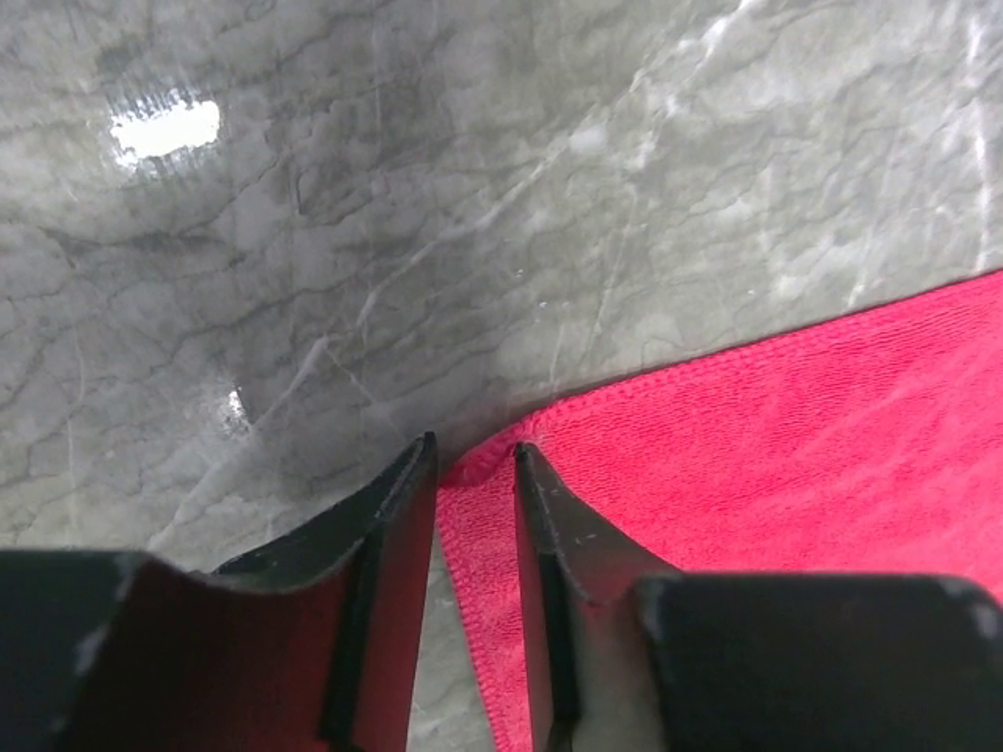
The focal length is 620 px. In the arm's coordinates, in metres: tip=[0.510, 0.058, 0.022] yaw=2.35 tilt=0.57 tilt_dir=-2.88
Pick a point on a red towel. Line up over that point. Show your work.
Red towel: at (837, 445)
Going straight down, the gripper lands at: (468, 439)
Gap right in the picture ≈ 0.123 m
Gap up in the picture ≈ -0.020 m
Picture right, in the arm's axes = (cos(yaw), sin(yaw)) = (cos(2.35), sin(2.35)) = (-0.703, 0.711)
Picture up, in the arm's axes = (-sin(yaw), cos(yaw)) = (-0.711, -0.703)
Move = gap right · picture right + gap up · picture up = 0.123 · (-0.703, 0.711) + (-0.020) · (-0.711, -0.703) = (-0.072, 0.102) m
Goal = tip + move = (0.510, 0.058) + (-0.072, 0.102) = (0.438, 0.160) m
Distance to move = √((-0.072)² + 0.102²) = 0.125 m
Lined up before the move (within 0.02 m)? 0.125 ≥ 0.02, so no
